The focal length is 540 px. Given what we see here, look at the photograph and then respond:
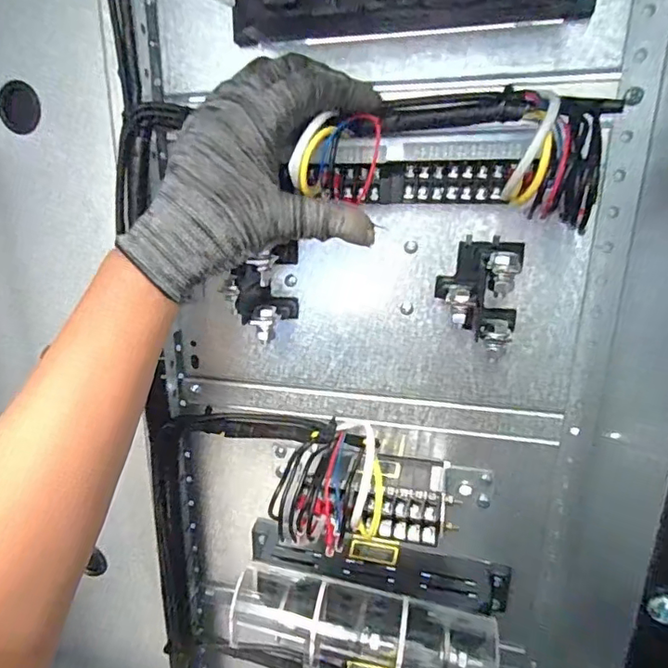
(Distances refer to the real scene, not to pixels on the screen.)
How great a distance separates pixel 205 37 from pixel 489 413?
0.311 metres

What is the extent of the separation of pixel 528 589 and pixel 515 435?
127 mm

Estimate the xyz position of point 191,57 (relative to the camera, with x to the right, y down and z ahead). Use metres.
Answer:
(-0.095, -0.180, 0.350)

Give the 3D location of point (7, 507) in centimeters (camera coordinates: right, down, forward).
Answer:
(-16.4, 8.7, 25.3)

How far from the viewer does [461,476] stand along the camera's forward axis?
15.63 inches

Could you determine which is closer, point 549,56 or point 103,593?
point 549,56

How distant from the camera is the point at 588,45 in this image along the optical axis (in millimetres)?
311

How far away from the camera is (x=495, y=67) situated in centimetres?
32.0

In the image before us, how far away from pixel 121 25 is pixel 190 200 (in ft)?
0.440

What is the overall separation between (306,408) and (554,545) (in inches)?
7.92

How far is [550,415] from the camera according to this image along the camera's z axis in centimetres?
37.3

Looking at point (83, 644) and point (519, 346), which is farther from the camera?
point (83, 644)

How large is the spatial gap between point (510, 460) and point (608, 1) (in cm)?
27.7

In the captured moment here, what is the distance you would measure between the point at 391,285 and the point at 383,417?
0.097m

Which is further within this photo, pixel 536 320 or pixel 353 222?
pixel 536 320

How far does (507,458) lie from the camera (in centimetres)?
39.1

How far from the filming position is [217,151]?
276mm

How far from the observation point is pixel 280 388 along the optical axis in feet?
1.331

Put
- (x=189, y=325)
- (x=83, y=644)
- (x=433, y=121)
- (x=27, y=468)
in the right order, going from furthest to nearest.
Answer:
(x=83, y=644) > (x=189, y=325) > (x=433, y=121) > (x=27, y=468)

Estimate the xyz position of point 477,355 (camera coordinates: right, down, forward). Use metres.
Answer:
(0.093, 0.015, 0.371)

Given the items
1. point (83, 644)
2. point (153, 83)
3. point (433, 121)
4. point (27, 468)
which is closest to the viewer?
point (27, 468)

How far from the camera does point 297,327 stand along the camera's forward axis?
15.32 inches

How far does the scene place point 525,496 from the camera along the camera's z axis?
0.396m
